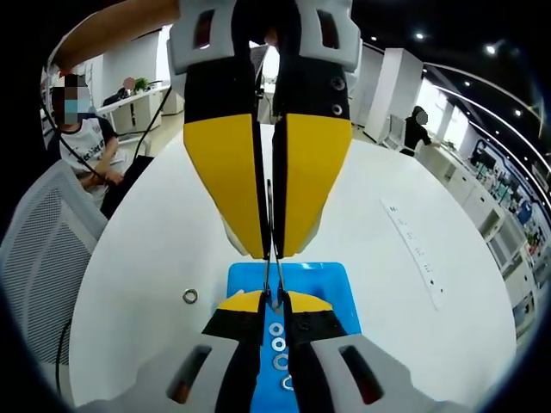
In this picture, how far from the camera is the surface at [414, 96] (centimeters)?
264 cm

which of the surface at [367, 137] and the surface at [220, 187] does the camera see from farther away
the surface at [367, 137]

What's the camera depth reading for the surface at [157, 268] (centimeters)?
20 cm

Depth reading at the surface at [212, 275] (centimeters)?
21 cm

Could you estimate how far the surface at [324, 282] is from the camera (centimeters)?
20 cm

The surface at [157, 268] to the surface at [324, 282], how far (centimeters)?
22 cm

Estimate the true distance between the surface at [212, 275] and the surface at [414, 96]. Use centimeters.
485 cm

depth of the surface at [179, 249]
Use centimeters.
23 cm

